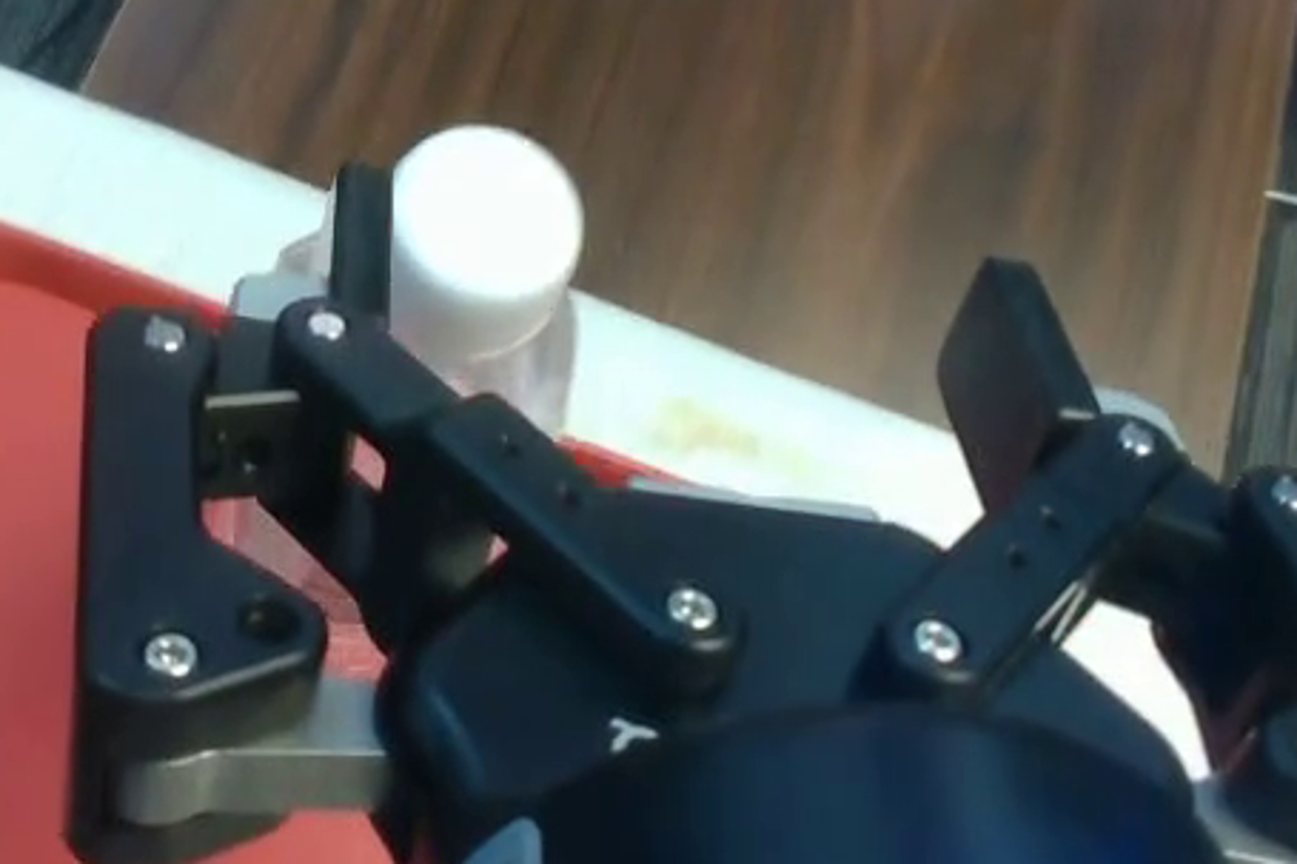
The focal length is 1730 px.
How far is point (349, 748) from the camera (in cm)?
15.0
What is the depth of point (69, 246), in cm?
49.5
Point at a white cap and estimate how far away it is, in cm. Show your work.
Location: (483, 201)
Endpoints: (487, 126), (487, 355)
Apparent size = 355 - 126 = 229 px
Physical size: about 3.6 cm
Depth = focal length * physical size / apparent size = 1730 * 3.6 / 229 = 27.2 cm
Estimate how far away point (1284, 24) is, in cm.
66.1
